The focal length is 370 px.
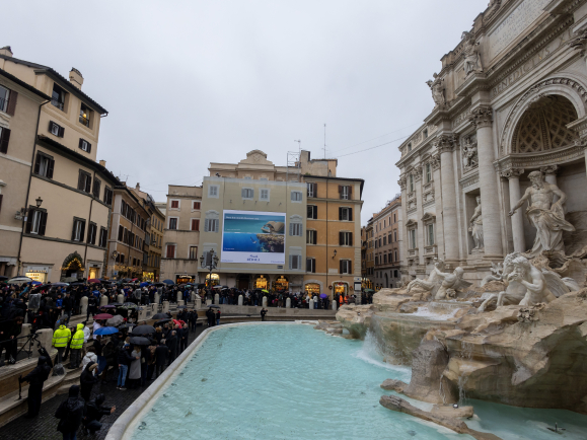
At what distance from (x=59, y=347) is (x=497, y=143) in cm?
2091

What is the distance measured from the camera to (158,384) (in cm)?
948

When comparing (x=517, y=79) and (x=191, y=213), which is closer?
(x=517, y=79)

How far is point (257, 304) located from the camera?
2938 centimetres

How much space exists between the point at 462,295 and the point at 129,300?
17.1 meters

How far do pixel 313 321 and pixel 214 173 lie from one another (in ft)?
78.3

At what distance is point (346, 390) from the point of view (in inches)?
392

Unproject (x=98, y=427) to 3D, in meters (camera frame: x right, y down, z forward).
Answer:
(-3.54, 3.77, 6.67)

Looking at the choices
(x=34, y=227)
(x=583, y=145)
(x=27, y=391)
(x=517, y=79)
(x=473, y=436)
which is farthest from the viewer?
(x=34, y=227)

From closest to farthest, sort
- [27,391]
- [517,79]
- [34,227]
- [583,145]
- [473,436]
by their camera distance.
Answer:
1. [473,436]
2. [27,391]
3. [583,145]
4. [517,79]
5. [34,227]

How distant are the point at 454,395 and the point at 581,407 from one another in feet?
9.12

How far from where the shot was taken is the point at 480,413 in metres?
8.49

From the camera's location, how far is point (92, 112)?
28914 mm

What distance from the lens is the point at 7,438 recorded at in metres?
6.74

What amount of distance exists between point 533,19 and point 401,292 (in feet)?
46.3

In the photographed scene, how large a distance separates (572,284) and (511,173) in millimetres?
8173

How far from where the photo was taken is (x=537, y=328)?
8333mm

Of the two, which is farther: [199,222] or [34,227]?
[199,222]

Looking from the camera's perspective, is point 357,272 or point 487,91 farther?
point 357,272

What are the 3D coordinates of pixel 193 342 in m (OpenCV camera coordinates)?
(-4.32, 5.24, 15.83)

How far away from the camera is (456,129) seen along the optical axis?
23.0 meters

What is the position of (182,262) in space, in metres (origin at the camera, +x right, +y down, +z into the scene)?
(-11.49, 4.37, 38.23)

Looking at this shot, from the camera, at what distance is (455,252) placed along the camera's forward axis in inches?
872
